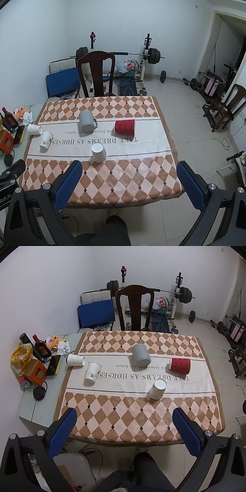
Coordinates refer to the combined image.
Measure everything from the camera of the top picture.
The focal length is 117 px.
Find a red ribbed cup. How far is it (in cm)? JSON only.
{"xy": [125, 127], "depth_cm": 56.7}
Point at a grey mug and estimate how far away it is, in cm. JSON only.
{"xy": [87, 120], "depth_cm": 55.9}
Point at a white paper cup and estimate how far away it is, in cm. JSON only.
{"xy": [99, 152], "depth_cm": 45.2}
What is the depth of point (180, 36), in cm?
168.5
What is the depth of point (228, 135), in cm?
163.1
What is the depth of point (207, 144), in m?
1.466
